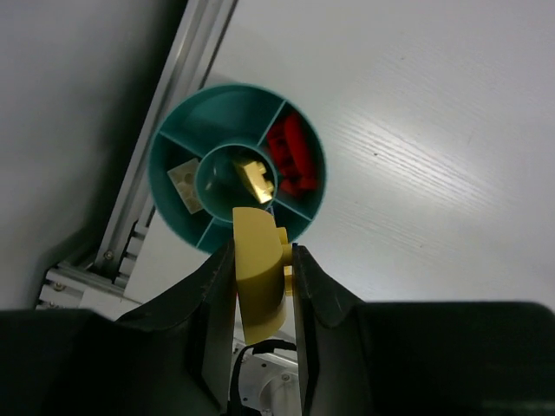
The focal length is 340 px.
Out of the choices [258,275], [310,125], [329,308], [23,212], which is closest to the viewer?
[329,308]

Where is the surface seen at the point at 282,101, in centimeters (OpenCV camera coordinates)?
(0.1, -8.3, 26.5)

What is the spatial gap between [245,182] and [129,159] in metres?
0.282

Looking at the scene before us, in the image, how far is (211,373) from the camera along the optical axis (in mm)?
84

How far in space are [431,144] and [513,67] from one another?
0.370ft

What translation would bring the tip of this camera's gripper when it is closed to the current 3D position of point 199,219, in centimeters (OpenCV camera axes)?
(-7.2, -0.8, 18.1)

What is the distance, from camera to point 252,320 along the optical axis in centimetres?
13.1

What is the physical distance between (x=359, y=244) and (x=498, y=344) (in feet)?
1.242

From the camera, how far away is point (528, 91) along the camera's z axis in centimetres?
36.2

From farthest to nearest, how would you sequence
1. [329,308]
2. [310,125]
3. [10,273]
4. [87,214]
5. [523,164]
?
[87,214] > [523,164] > [10,273] > [310,125] > [329,308]

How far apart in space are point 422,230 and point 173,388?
15.24 inches

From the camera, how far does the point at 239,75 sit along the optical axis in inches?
13.51

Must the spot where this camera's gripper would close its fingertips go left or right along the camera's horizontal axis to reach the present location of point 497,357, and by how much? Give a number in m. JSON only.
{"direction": "right", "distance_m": 0.027}

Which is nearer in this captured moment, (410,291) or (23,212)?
(23,212)

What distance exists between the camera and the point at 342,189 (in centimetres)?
38.2

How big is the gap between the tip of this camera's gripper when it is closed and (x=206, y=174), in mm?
158

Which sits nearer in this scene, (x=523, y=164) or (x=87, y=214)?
(x=523, y=164)

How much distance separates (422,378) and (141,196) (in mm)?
425

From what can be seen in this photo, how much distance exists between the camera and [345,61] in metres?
0.345

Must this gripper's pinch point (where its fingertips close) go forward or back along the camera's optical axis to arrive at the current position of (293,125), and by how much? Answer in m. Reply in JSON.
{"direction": "forward", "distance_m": 0.150}

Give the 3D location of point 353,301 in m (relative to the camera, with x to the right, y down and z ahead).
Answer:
(0.018, 0.023, 0.083)

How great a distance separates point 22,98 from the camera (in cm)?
25.4

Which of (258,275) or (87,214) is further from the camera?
(87,214)

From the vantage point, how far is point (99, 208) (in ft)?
1.580

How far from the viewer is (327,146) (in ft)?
1.206

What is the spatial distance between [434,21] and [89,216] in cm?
48.8

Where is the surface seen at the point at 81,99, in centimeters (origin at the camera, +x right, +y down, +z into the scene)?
(-19.9, -10.9, 33.6)
